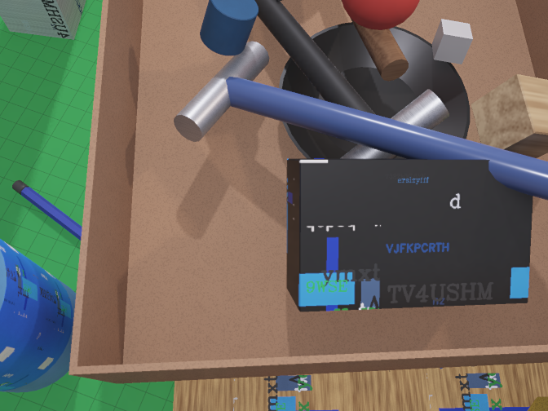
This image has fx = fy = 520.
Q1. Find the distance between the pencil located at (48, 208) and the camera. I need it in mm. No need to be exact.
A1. 441 mm

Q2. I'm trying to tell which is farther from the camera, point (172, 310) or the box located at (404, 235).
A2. Point (172, 310)

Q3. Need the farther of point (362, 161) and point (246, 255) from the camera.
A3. Point (246, 255)

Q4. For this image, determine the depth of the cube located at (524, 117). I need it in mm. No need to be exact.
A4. 359 mm

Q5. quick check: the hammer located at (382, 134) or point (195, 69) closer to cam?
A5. The hammer located at (382, 134)

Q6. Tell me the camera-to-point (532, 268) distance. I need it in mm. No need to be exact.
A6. 451 mm

